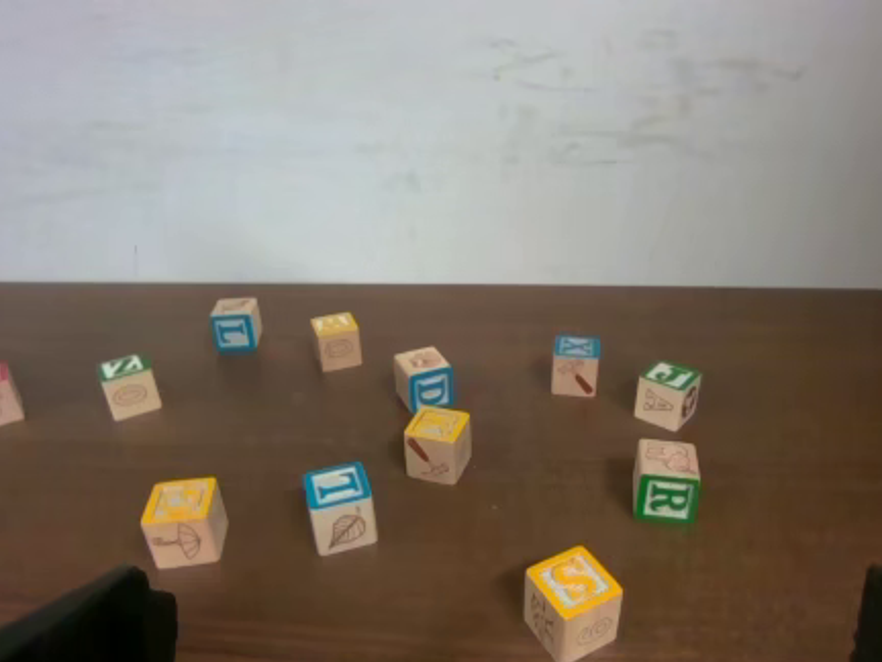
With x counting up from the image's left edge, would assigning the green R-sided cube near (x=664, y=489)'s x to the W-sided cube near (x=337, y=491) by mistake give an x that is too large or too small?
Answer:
too large
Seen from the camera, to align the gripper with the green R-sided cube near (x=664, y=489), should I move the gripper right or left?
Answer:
right
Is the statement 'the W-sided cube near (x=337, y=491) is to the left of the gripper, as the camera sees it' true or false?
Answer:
true
